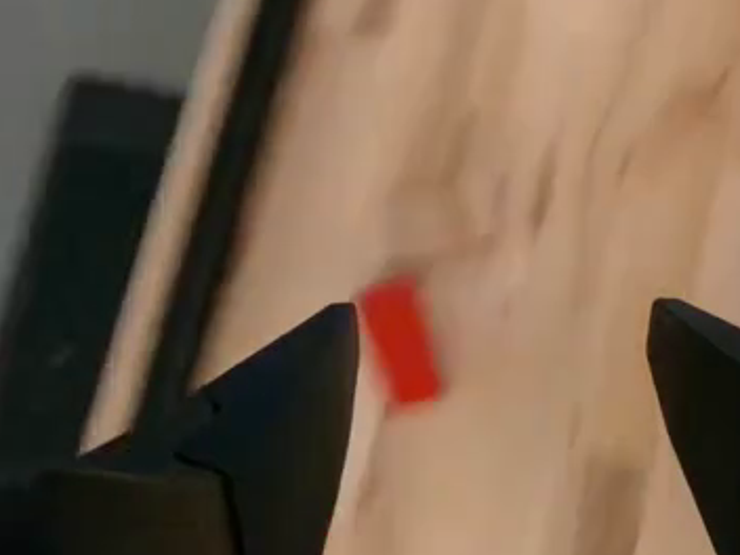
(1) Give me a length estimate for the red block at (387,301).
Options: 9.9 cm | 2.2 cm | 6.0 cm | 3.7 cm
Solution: 6.0 cm
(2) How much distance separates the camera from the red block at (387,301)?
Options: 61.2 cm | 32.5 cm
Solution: 32.5 cm
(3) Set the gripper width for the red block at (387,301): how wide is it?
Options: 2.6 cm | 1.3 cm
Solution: 2.6 cm
